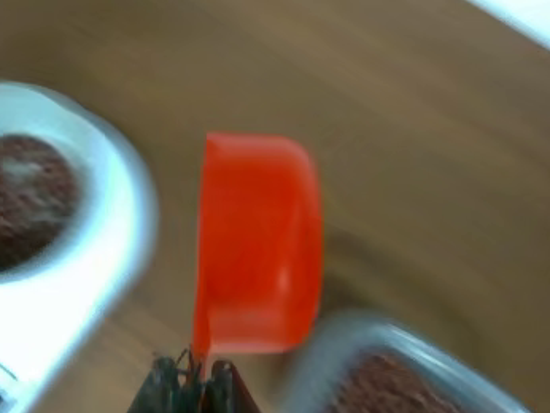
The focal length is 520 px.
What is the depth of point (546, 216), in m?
0.414
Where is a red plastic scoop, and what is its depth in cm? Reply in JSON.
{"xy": [261, 239], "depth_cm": 9.3}
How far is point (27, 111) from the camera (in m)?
0.325
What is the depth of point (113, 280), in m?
0.344
